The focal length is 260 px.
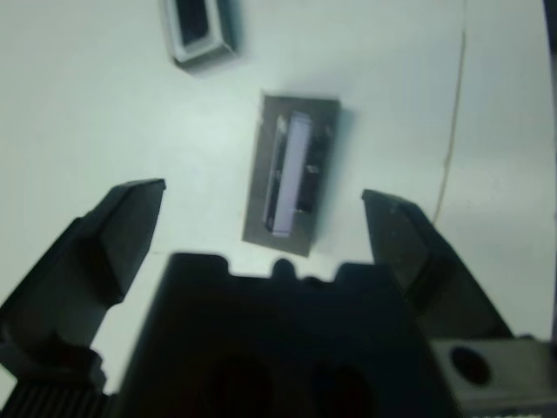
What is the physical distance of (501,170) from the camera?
16.1 centimetres

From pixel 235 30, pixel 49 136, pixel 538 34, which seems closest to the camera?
pixel 538 34

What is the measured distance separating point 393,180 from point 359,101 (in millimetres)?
61

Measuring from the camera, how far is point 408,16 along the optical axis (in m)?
0.166

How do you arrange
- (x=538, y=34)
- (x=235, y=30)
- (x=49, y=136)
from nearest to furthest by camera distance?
1. (x=538, y=34)
2. (x=235, y=30)
3. (x=49, y=136)

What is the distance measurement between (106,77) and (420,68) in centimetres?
27.6

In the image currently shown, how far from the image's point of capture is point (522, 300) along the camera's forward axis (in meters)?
0.168

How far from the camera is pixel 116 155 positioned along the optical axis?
10.35 inches

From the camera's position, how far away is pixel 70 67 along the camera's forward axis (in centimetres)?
26.9

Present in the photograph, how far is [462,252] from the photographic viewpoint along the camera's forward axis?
17.6 centimetres

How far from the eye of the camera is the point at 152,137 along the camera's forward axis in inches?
9.62

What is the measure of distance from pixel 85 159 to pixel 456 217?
345 mm

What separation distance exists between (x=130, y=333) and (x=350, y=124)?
1.058ft

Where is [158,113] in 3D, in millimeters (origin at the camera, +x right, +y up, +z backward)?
(-97, 90, -238)

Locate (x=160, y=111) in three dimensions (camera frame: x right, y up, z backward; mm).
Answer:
(-95, 91, -237)

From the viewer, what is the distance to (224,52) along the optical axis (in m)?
0.198

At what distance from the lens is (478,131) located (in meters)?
0.162

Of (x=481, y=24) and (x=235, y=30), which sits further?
(x=235, y=30)

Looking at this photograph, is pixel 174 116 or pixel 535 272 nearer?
pixel 535 272

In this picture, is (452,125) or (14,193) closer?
(452,125)

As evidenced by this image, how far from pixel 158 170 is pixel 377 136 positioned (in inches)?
7.60

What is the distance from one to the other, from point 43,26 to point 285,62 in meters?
0.288

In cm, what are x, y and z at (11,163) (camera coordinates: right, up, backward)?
(-32.3, 6.1, -32.3)
